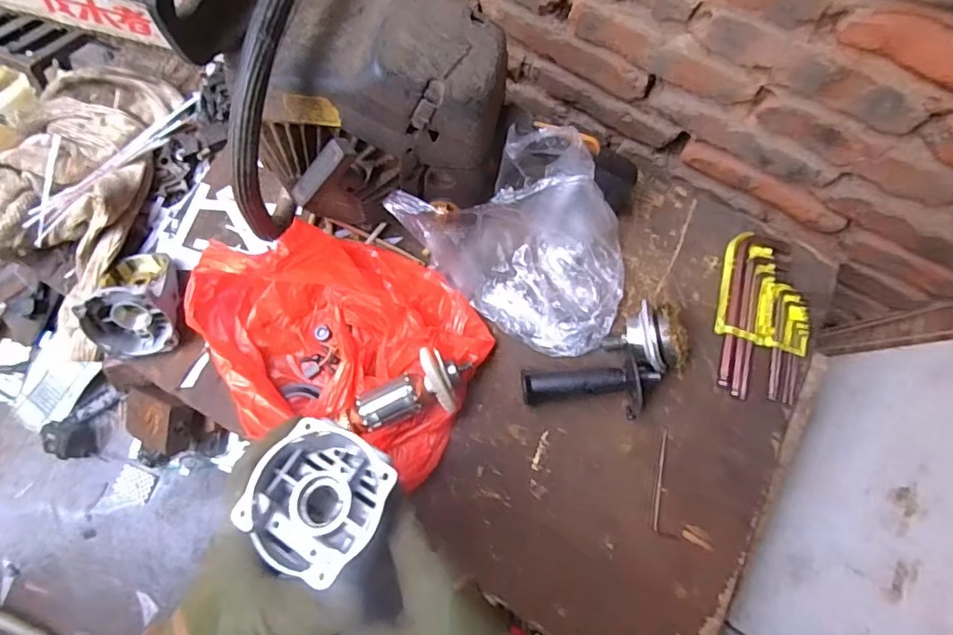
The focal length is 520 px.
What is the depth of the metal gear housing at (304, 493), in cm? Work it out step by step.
Opposite edges: (362, 437), (270, 568)
True size ≈ 10.4 cm
Size in the image = sqrt((362 - 270)^2 + (568 - 437)^2) = 160 px
Distance = focal length * true size / size in the image = 520 * 10.4 / 160 = 33.8 cm
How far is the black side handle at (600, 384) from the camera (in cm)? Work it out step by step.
Opposite edges: (522, 374), (651, 391)
True size ≈ 12.7 cm
Size in the image = sqrt((651 - 522)^2 + (391 - 374)^2) = 130 px
Distance = focal length * true size / size in the image = 520 * 12.7 / 130 = 50.8 cm
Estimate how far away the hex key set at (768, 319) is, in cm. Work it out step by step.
Opposite edges: (763, 236), (743, 400)
True size ≈ 17.1 cm
Size in the image = sqrt((763 - 743)^2 + (400 - 236)^2) = 165 px
Distance = focal length * true size / size in the image = 520 * 17.1 / 165 = 53.9 cm
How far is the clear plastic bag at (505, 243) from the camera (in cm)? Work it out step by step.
Opposite edges: (507, 138), (611, 330)
True size ≈ 21.1 cm
Size in the image = sqrt((611 - 507)^2 + (330 - 138)^2) = 218 px
Distance = focal length * true size / size in the image = 520 * 21.1 / 218 = 50.3 cm
